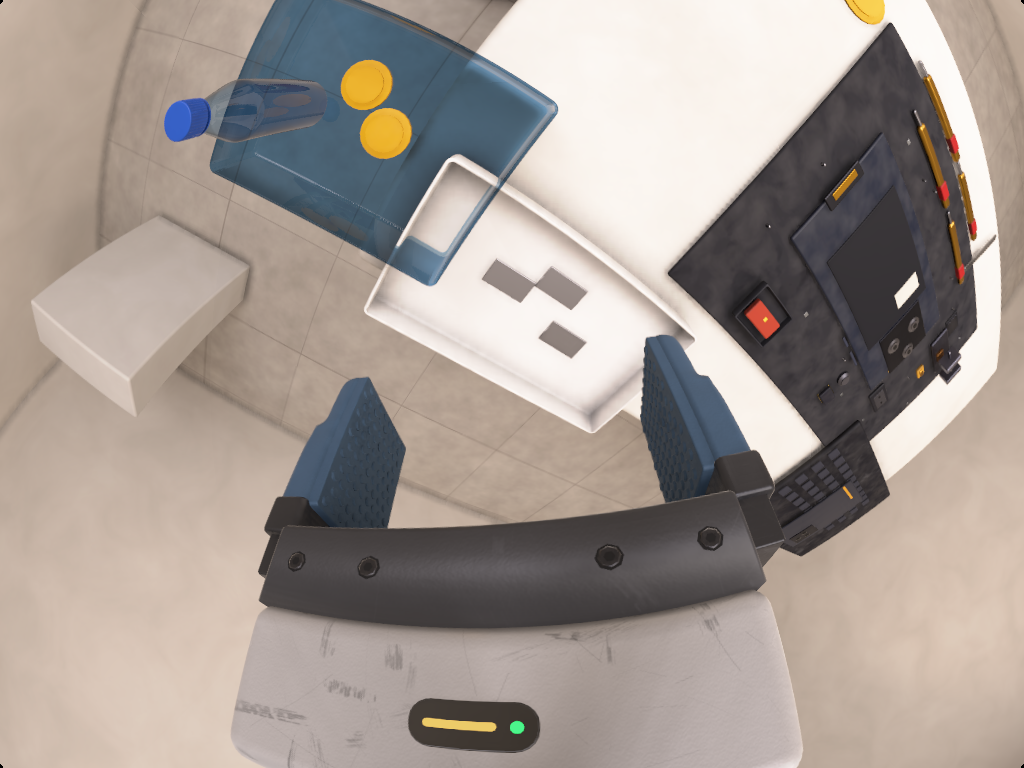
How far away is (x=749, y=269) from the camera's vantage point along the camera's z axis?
44.3cm

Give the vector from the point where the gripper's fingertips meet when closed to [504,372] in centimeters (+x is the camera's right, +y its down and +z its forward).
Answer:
(-1.0, -2.2, 41.3)

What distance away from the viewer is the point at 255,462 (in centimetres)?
153.3

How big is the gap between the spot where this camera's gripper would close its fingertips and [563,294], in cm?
36.9

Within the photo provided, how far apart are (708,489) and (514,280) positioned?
1.366 feet

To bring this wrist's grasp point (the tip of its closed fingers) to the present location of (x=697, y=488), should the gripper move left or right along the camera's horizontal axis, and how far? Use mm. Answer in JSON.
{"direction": "right", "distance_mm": 43}

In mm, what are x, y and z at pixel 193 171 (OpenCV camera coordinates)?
(-1178, -786, 916)

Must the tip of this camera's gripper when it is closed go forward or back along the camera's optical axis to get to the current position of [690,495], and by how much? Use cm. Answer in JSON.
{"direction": "back", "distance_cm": 4.7}

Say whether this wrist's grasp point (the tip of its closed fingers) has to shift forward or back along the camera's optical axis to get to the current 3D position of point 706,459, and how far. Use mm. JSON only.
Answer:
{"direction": "back", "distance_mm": 56}

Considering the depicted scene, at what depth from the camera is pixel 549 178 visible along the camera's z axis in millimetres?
395

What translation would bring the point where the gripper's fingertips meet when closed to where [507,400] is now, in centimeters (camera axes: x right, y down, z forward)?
(-1.8, 6.4, 147.6)

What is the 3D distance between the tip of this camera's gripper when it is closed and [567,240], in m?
0.354

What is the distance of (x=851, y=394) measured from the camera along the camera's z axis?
58.6cm

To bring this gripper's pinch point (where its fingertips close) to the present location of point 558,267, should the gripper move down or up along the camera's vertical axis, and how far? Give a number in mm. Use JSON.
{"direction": "up", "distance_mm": 148}

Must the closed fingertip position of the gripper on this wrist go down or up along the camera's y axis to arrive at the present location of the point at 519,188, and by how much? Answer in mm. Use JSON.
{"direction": "up", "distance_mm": 231}

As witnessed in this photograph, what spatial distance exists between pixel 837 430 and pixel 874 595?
2209mm

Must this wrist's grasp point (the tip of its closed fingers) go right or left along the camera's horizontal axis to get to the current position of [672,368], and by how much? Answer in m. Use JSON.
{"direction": "right", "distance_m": 0.045}

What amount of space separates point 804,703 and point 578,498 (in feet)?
7.569

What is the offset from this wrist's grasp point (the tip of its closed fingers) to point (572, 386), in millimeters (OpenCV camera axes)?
(92, -2, 444)

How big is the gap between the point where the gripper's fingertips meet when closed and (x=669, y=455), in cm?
5.6
